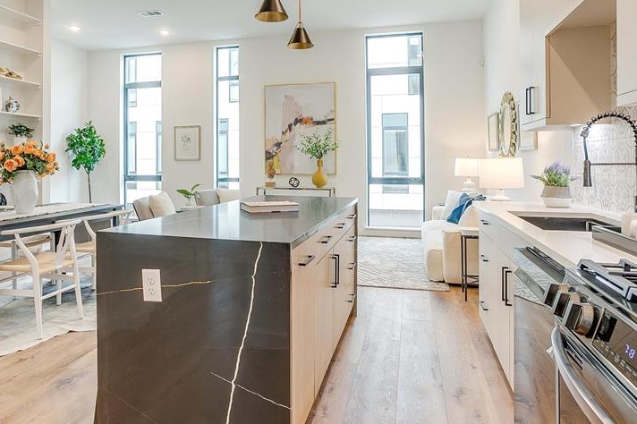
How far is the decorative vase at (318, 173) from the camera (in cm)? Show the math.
Endpoints: (320, 158), (319, 188)
Physical size ≈ 36.0 cm
Size in the image = √((320 − 319)² + (188 − 158)²) = 30 px
Focal length ≈ 450 px
Depth = focal length × physical size / size in the image = 450 × 36.0 / 30 = 540.0 cm
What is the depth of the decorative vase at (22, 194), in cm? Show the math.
Endpoints: (24, 169), (24, 214)
Physical size ≈ 34.2 cm
Size in the image = 214 − 169 = 45 px
Depth = focal length × physical size / size in the image = 450 × 34.2 / 45 = 342.0 cm
